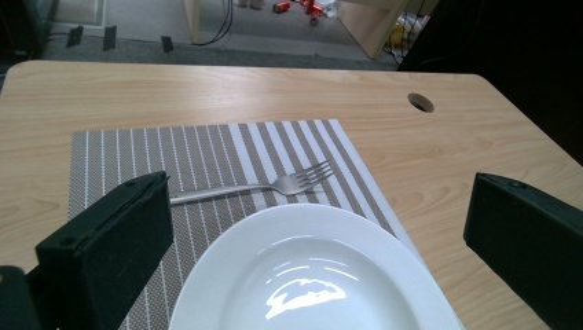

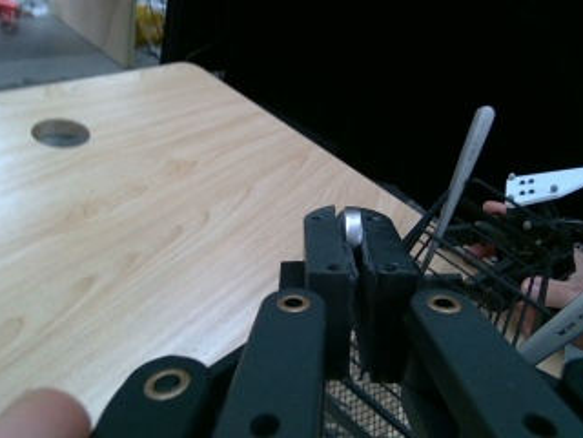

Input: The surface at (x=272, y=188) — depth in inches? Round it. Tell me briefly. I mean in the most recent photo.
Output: That's 17 inches.
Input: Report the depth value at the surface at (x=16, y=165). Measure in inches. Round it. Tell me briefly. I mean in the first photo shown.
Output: Its depth is about 10 inches.
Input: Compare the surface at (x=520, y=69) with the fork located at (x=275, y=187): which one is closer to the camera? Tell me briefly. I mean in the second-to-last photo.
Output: the fork located at (x=275, y=187)
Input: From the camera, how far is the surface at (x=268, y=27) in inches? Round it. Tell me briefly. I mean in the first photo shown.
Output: The depth is 76 inches.
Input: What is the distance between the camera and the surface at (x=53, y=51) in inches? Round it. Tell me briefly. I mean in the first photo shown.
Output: The depth is 51 inches.
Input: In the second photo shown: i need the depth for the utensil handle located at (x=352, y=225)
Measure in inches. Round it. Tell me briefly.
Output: 4 inches.
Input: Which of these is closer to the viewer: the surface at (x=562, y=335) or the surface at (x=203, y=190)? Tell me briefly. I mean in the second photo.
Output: The surface at (x=562, y=335) is nearer.
